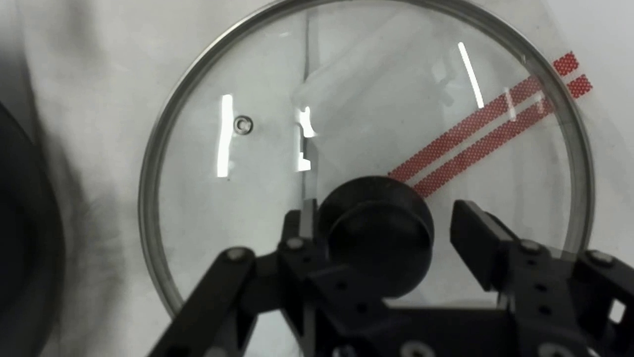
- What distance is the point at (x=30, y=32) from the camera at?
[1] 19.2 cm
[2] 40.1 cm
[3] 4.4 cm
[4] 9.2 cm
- 1
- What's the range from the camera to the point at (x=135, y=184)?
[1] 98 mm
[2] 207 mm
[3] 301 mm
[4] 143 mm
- 2
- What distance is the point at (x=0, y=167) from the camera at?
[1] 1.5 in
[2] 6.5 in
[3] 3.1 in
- 2
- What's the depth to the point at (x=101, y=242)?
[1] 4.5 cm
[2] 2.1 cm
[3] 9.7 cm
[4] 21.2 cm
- 4
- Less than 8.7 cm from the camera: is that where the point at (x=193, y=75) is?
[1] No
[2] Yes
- 1
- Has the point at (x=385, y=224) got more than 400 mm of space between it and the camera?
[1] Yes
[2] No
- 2
